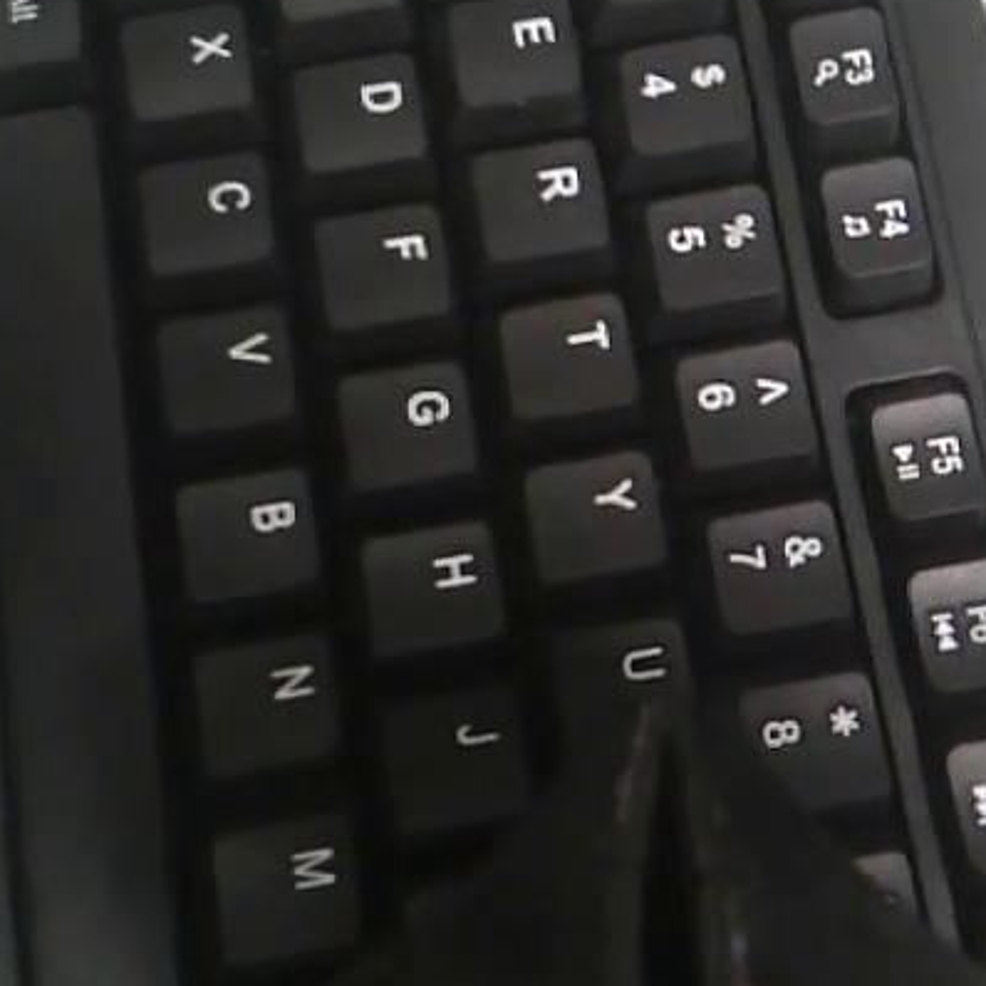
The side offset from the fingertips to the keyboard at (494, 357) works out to 2 cm to the left.
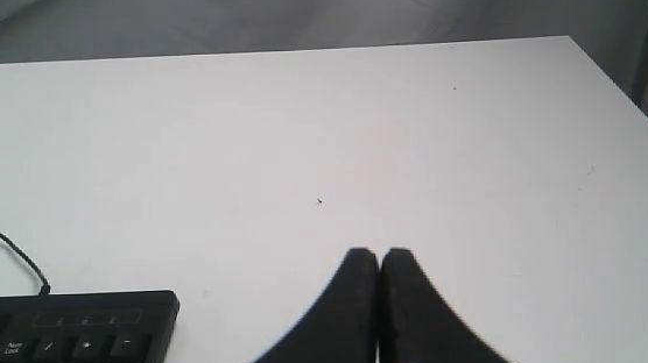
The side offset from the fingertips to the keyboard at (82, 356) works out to 14 cm to the left.
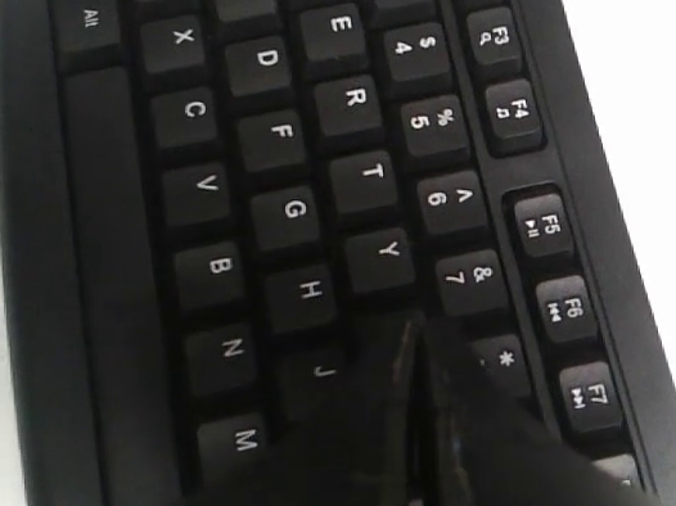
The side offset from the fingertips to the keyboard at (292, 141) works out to 3 cm to the left.
